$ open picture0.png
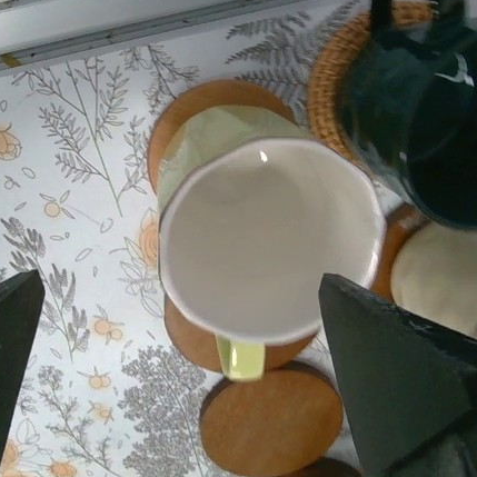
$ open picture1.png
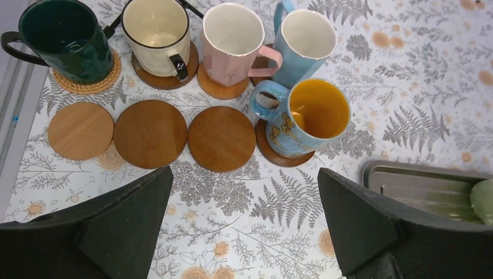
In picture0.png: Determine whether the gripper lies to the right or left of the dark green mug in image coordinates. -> left
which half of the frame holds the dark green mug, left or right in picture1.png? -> left
